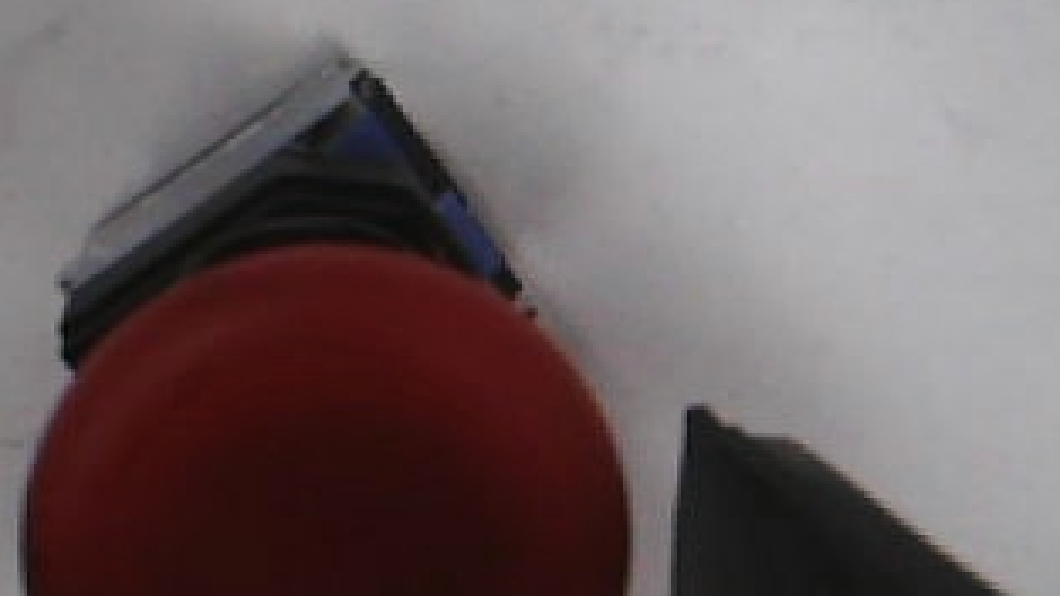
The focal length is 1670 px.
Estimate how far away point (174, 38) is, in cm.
17.2
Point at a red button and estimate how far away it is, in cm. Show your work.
Location: (326, 567)
Edge pixels: (27, 515), (624, 565)
Apparent span = √((624 − 27)² + (565 − 515)²) = 599 px
True span ≈ 3.7 cm
Depth = focal length × true span ÷ apparent span = 1670 × 3.7 ÷ 599 = 10.3 cm
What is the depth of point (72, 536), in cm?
10.2
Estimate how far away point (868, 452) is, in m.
0.185
